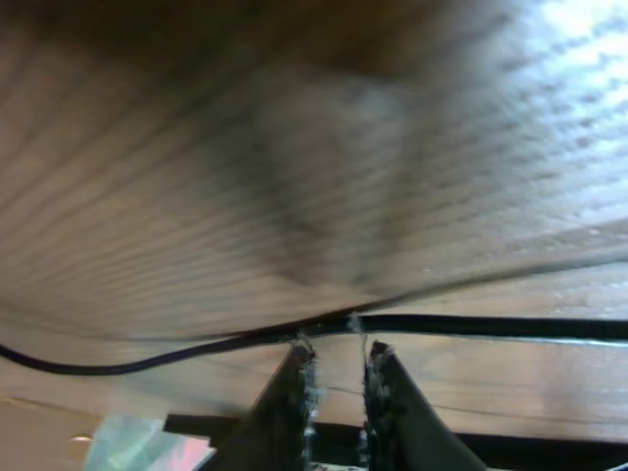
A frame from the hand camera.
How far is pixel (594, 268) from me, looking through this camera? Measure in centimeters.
approximately 7.3 cm
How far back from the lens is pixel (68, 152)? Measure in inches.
approximately 2.8 in
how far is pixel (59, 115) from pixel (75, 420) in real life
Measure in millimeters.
approximately 892 mm
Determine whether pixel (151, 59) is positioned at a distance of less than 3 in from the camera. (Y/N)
Y
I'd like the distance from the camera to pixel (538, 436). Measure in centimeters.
approximately 23.8 cm
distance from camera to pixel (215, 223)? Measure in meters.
approximately 0.082 m
